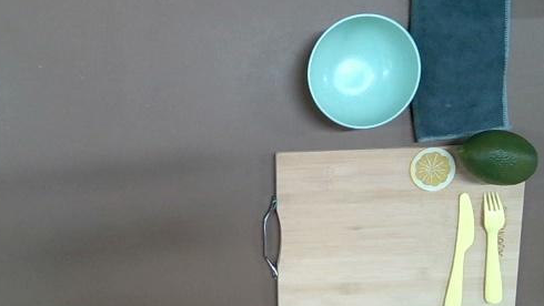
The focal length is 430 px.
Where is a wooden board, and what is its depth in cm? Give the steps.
Pixel: (368, 240)
Edge pixels: (281, 234), (520, 230)
Size in pixels = √((520 - 281)² + (234 - 230)²) = 239 px
Actual size ≈ 32.3 cm
Depth = focal length × actual size / size in pixels = 430 × 32.3 / 239 = 58.1 cm
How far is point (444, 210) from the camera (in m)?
0.574
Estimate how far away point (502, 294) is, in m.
0.590
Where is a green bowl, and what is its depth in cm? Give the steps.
Pixel: (363, 63)
Edge pixels: (364, 14), (364, 128)
Size in pixels = 128 - 14 = 114 px
Actual size ≈ 13.4 cm
Depth = focal length × actual size / size in pixels = 430 × 13.4 / 114 = 50.5 cm
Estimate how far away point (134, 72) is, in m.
0.563
